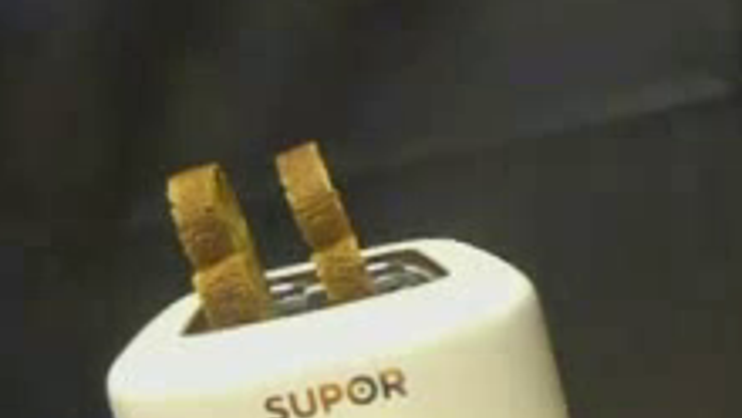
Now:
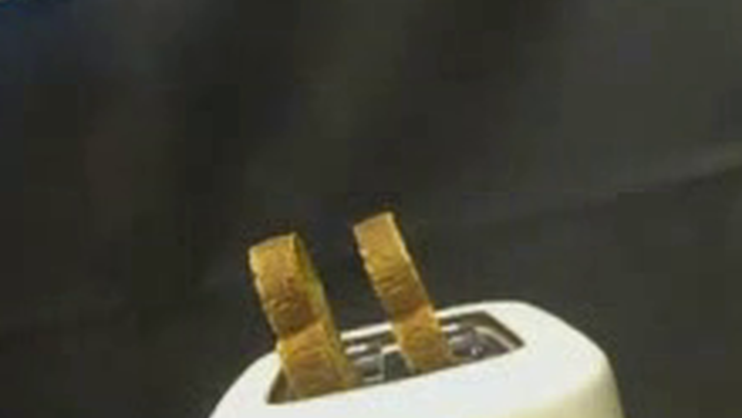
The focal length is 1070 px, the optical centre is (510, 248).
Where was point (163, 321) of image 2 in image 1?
[84, 263]
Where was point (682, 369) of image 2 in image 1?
[616, 310]
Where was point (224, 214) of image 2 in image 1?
[150, 154]
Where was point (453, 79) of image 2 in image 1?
[384, 17]
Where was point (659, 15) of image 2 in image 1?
out of view
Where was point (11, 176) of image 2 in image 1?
out of view
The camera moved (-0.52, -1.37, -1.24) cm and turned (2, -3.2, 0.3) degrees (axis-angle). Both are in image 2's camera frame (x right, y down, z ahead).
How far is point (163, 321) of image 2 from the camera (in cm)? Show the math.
Same point in image 1: (84, 263)
Lens distortion: too large to triangulate
Depth ~ 51.5 cm
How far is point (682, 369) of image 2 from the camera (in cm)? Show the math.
Same point in image 1: (616, 310)
Lens distortion: too large to triangulate
Depth ~ 54.0 cm
